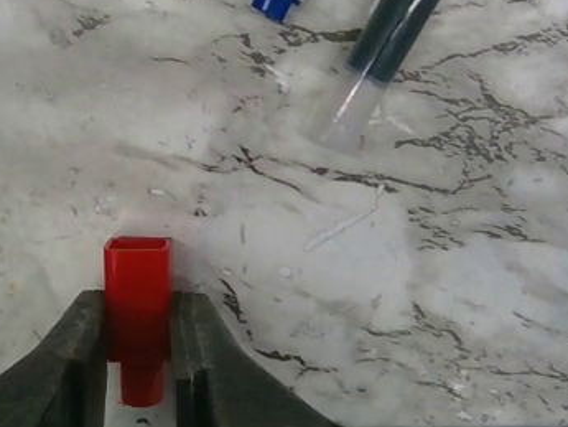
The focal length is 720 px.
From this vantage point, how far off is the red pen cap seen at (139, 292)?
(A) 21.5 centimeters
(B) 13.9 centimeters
B

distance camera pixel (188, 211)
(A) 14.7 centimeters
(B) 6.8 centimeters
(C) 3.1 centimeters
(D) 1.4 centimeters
A

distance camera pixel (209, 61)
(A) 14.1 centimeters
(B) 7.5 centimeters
A

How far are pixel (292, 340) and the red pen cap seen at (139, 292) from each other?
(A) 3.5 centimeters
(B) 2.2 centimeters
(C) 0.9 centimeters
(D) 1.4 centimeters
A

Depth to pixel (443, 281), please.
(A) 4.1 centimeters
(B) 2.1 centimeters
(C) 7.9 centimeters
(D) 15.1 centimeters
D

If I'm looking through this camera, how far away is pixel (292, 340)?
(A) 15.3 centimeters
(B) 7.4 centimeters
A

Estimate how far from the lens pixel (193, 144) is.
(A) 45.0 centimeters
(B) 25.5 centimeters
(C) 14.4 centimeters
C

